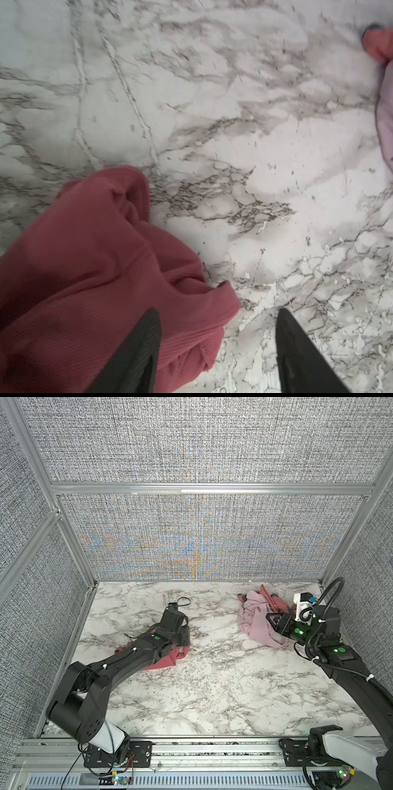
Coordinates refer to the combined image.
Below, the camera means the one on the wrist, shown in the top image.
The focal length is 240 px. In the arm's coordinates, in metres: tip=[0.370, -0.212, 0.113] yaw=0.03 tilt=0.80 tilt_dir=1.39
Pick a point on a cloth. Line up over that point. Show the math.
Cloth: at (72, 281)
Where the gripper would land: (196, 307)
Gap right in the image ≈ -0.075 m
Gap up in the image ≈ 0.013 m
Image right, in the arm's axes = (cos(yaw), sin(yaw)) = (cos(0.03), sin(0.03)) = (1.000, 0.030)
Image up, in the arm's axes = (-sin(yaw), cos(yaw)) = (-0.030, 1.000)
Move = gap right × image right + gap up × image up = -0.075 × (1.000, 0.030) + 0.013 × (-0.030, 1.000) = (-0.075, 0.011) m
Target = tip + move = (0.370, -0.212) + (-0.075, 0.011) = (0.295, -0.201) m
Distance to move = √((-0.075)² + 0.011²) = 0.076 m
Lined up to begin with (within 0.02 m)? 0.076 ≥ 0.02, so no
